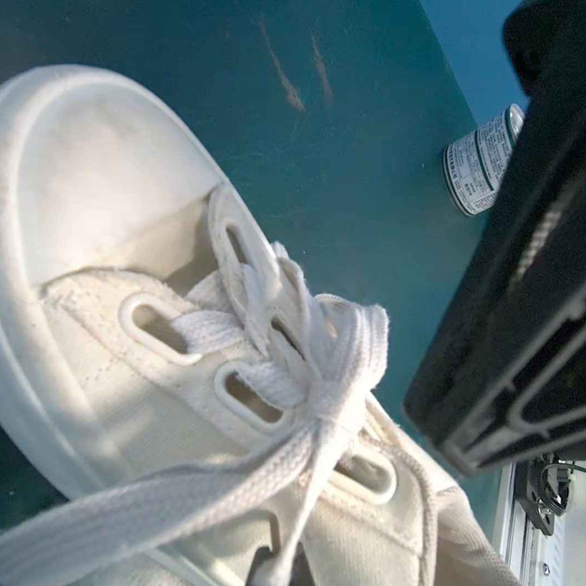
Do the fingers need to come up or go down in the wrist cam's view to aim at the shoe? Reply in plain English.
Answer: In my own camera frame, to point at the shoe I have to go up.
Based on this wrist cam shot, is the shoe left of where the TCP is now? Reply YES or NO.
Answer: YES
How much more forward travel do the fingers need to be level with the shoe, in centimeters? Reply in plain English.
Answer: The along-axis distance from the fingertips to the shoe works out to 2.2 cm.
